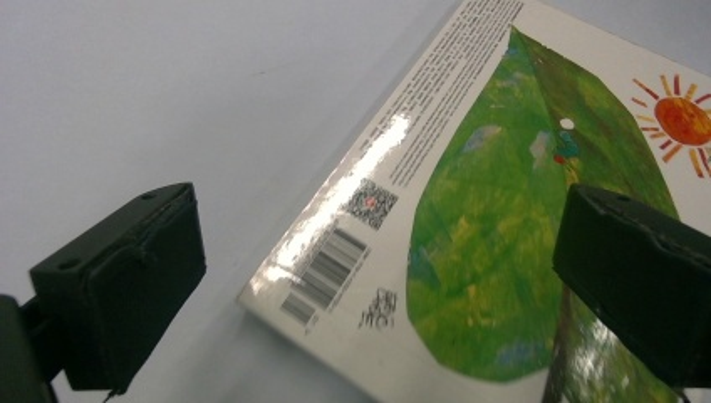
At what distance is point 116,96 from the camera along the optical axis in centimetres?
15.4

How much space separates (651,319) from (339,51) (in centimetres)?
14.9

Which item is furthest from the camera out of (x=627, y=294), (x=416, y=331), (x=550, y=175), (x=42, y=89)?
(x=42, y=89)

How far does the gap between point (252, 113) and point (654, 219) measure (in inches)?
5.40

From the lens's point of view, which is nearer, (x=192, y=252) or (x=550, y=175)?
(x=192, y=252)

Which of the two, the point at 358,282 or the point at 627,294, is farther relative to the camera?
the point at 358,282

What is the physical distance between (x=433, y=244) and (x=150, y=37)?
0.157 m

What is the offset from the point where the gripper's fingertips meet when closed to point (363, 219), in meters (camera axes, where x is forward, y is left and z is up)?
(0.008, 0.007, 0.002)

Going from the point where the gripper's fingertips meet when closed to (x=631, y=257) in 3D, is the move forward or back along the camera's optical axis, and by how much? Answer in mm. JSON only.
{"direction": "back", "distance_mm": 47}

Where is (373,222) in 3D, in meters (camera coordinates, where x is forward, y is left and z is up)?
(0.121, -0.006, -0.007)

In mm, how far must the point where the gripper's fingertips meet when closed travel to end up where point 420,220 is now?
15

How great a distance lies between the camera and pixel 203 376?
11.5 cm

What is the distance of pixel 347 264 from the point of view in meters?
0.116

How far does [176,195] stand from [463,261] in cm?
8.6

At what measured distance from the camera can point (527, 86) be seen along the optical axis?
148mm

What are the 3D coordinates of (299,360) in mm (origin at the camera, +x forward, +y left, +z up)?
(118, 18, -52)

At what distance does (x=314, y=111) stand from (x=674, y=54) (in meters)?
0.174

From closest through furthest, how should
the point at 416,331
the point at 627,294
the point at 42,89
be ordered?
the point at 627,294 < the point at 416,331 < the point at 42,89

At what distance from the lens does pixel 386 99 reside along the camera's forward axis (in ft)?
0.517

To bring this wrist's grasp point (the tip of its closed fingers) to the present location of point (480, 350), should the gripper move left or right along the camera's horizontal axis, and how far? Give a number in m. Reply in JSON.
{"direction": "right", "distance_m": 0.028}

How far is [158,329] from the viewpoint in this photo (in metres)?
0.069

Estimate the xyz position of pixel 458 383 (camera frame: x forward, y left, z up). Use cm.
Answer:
(10.5, -3.0, -5.3)

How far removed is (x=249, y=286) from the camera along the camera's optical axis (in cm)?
11.1

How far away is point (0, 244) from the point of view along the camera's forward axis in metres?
0.129

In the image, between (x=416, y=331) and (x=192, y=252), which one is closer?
(x=192, y=252)

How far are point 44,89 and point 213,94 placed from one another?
0.072 metres

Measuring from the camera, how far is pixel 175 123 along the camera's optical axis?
0.150 m
